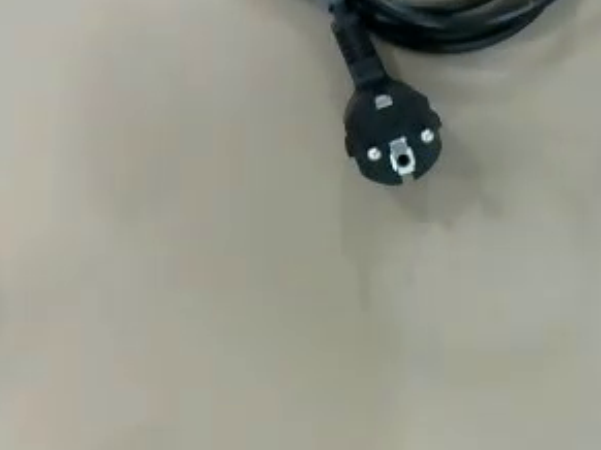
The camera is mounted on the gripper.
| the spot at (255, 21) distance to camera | 30.9 cm. |
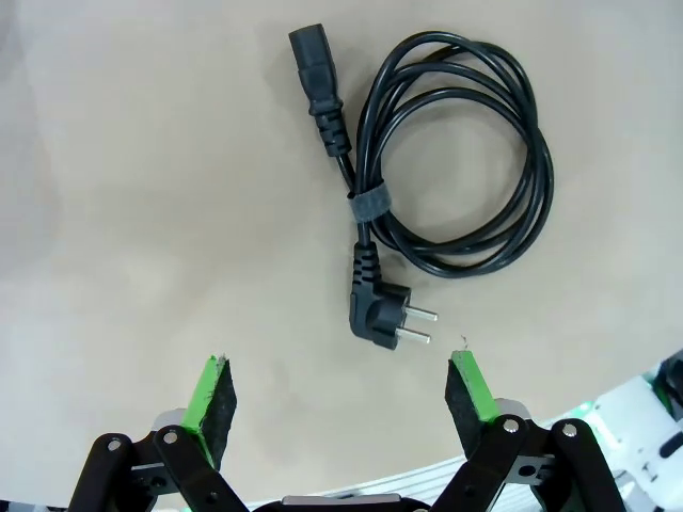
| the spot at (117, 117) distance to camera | 16.7 cm. |
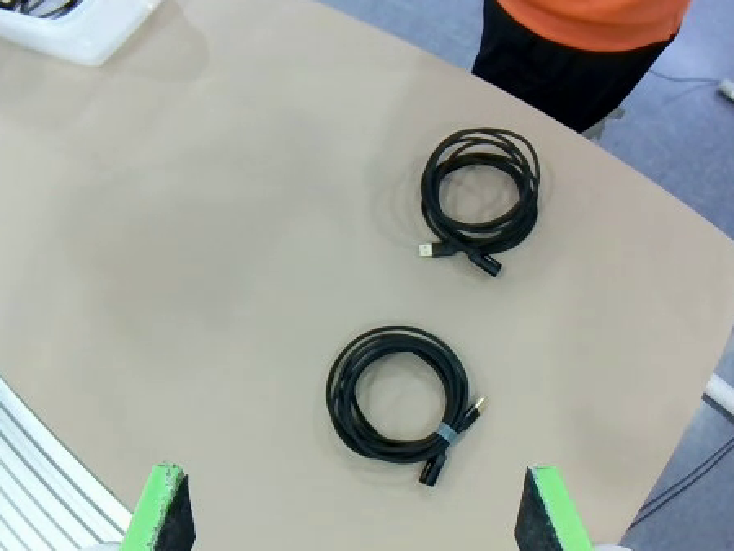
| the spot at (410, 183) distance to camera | 61.8 cm. |
